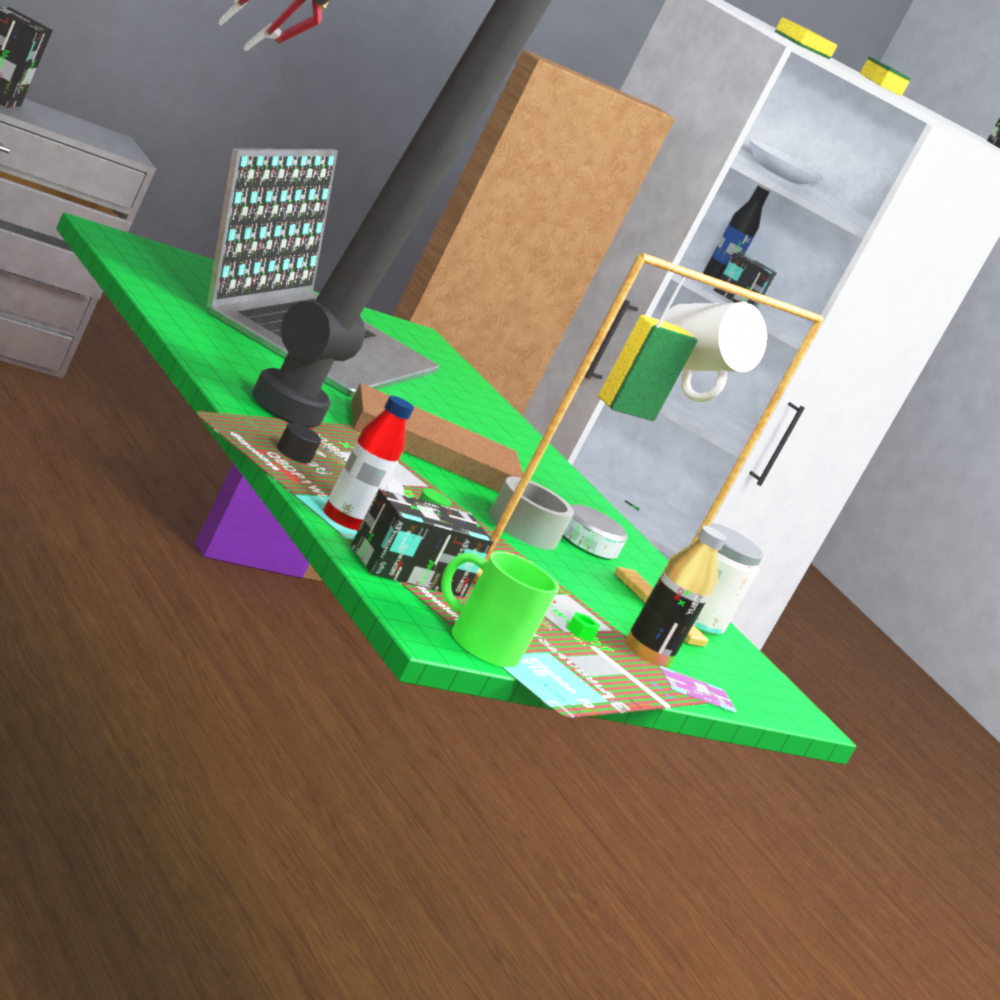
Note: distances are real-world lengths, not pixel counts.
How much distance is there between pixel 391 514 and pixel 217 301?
715 millimetres

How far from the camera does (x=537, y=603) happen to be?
2.110m

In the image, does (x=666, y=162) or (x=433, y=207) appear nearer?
(x=666, y=162)

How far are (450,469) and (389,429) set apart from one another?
0.397 meters

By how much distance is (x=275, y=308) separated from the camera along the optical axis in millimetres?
2909

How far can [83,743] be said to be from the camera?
3.001m

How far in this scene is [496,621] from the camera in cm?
211.0

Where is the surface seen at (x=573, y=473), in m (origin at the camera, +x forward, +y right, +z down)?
(2.915, 0.103, -0.037)

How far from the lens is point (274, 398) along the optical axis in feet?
8.232

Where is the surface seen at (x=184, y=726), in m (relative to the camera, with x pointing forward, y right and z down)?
(3.193, -0.484, 0.347)

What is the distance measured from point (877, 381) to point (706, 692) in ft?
5.848

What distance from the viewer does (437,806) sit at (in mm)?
3353

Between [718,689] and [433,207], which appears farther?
[433,207]

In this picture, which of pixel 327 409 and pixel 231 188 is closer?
pixel 327 409

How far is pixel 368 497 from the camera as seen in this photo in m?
2.274

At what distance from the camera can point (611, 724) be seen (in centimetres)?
402.4

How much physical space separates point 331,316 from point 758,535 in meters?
1.721
